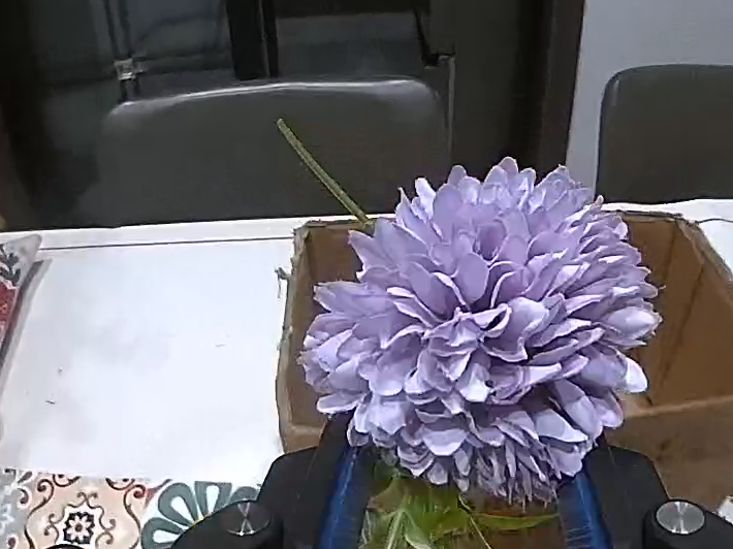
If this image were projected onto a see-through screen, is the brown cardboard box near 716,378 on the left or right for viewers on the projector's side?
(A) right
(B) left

A

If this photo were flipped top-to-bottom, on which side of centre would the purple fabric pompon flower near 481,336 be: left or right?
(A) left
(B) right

B

